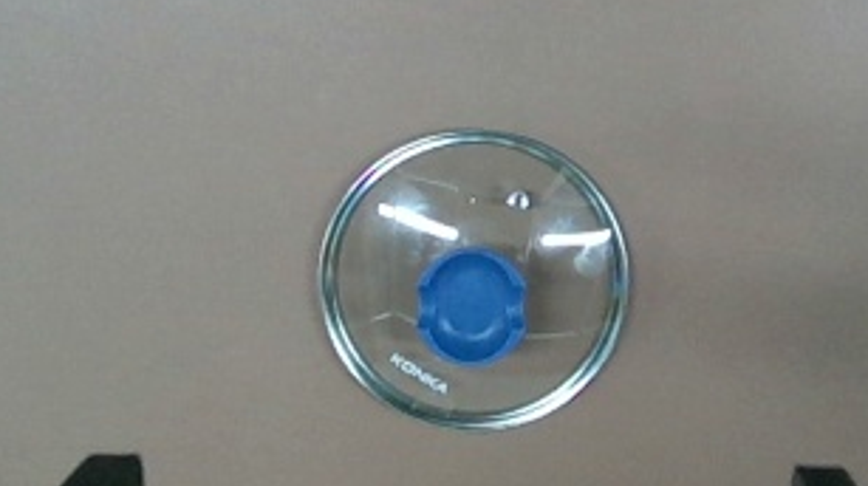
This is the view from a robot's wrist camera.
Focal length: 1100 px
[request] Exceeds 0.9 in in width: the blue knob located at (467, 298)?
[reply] yep
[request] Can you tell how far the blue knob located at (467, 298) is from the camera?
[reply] 56.6 cm
